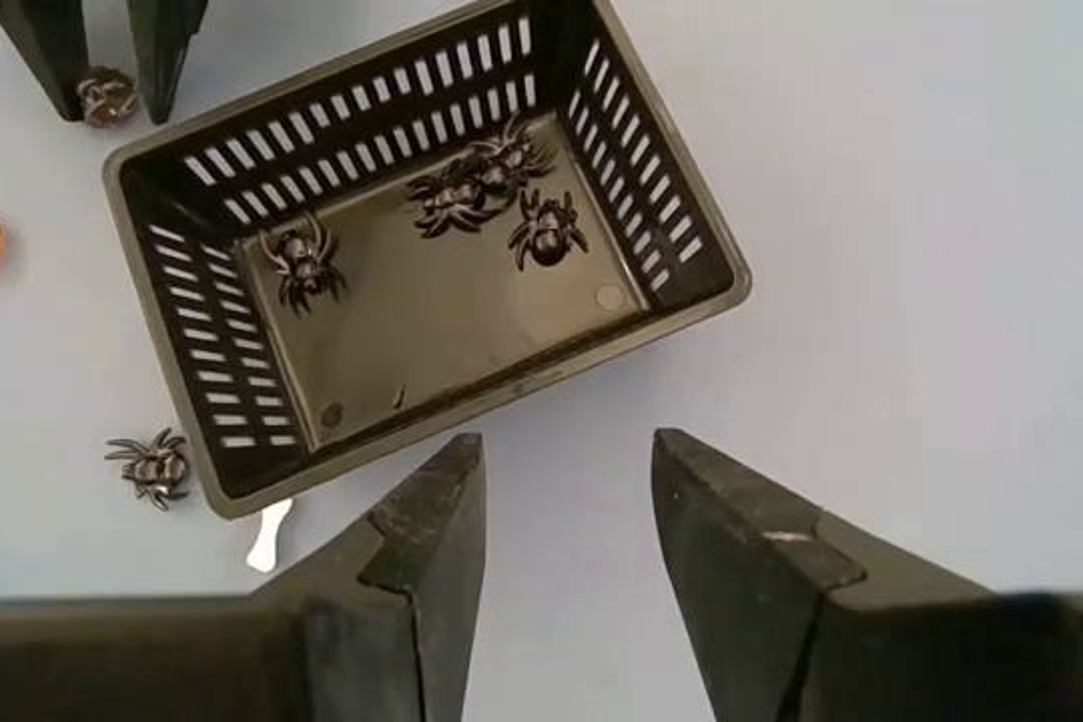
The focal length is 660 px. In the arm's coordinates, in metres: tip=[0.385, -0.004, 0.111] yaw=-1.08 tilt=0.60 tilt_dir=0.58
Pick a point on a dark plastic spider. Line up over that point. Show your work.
Dark plastic spider: at (151, 466)
Spot straight below the gripper: (555, 495)
Error right in the picture ~ -0.139 m
Error up in the picture ~ 0.010 m
Picture right, in the arm's axes = (cos(yaw), sin(yaw)) = (cos(-1.08), sin(-1.08)) = (0.471, -0.882)
Picture up, in the arm's axes = (-sin(yaw), cos(yaw)) = (0.882, 0.471)
Move = error right * picture right + error up * picture up = -0.139 * (0.471, -0.882) + 0.010 * (0.882, 0.471) = (-0.057, 0.127) m
Target = tip + move = (0.385, -0.004) + (-0.057, 0.127) = (0.328, 0.123) m
Length of the move = sqrt((-0.057)**2 + 0.127**2) = 0.139 m
Lined up before the move (within 0.02 m)? 0.139 >= 0.02, so no
